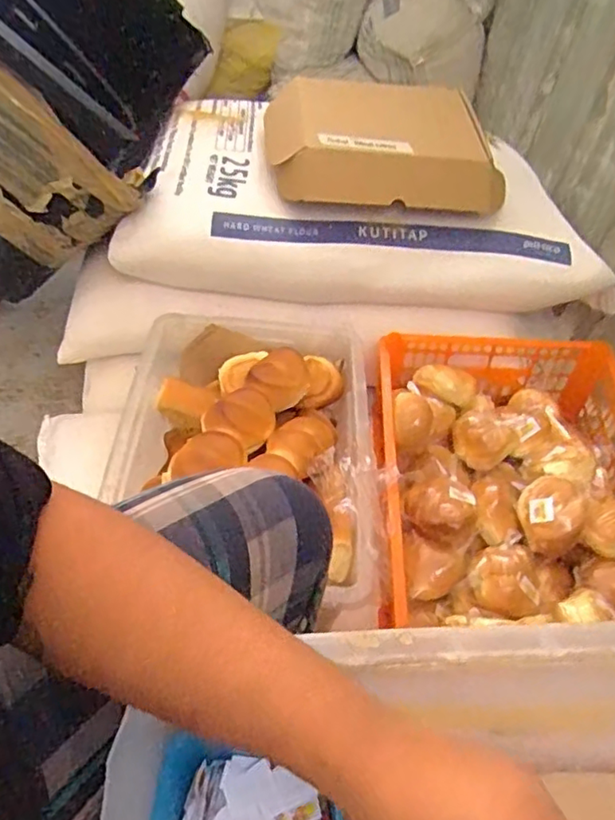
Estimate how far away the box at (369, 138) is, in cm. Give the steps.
Opposite edges: (263, 137), (492, 154)
Physical size ≈ 33.0 cm
Apparent size = √((492 − 263)² + (154 − 137)²) = 230 px
Focal length ≈ 600 px
Depth = focal length × physical size ÷ apparent size = 600 × 33.0 ÷ 230 = 86.1 cm
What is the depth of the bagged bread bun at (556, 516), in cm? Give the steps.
Opposite edges: (553, 475), (553, 558)
Physical size ≈ 9.3 cm
Apparent size = 558 − 475 = 83 px
Depth = focal length × physical size ÷ apparent size = 600 × 9.3 ÷ 83 = 67.2 cm
